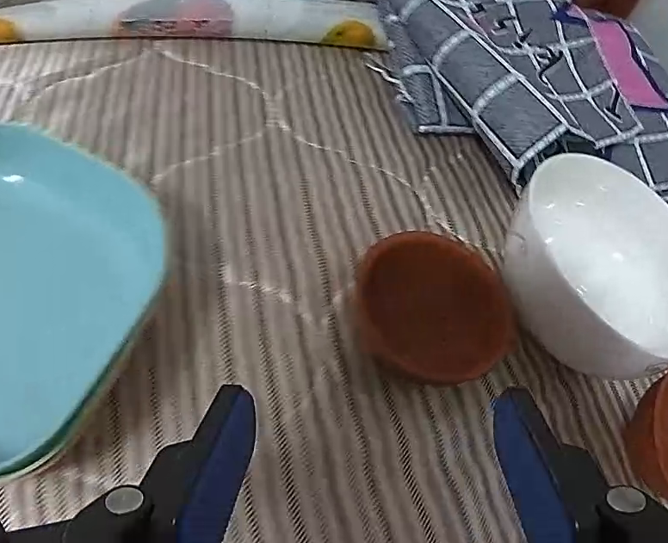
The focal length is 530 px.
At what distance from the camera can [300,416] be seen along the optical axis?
0.670 ft

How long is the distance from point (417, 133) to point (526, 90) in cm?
7.8

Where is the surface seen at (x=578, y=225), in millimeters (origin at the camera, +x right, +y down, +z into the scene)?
(133, -25, 266)

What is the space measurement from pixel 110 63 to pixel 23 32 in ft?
0.23

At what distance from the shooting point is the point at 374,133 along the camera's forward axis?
315 mm

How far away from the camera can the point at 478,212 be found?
295mm

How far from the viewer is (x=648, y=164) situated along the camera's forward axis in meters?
0.35

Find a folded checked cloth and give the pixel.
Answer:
[535,78]

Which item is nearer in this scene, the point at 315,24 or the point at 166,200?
the point at 166,200

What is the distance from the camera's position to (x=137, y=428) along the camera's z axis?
0.605 feet

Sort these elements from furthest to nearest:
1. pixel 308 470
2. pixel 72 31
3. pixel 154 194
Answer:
pixel 72 31
pixel 154 194
pixel 308 470

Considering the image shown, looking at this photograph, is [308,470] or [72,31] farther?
[72,31]

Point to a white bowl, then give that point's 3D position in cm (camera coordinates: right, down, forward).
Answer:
(612,268), at (15.4, -0.1, 26.5)

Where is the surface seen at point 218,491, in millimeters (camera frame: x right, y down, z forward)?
(-22, 41, 91)

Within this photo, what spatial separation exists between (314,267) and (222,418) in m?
0.15

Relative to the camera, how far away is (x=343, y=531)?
181 mm

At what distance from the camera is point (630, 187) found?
262 millimetres

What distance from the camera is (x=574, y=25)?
349 mm

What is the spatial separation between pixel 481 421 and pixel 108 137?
236 mm
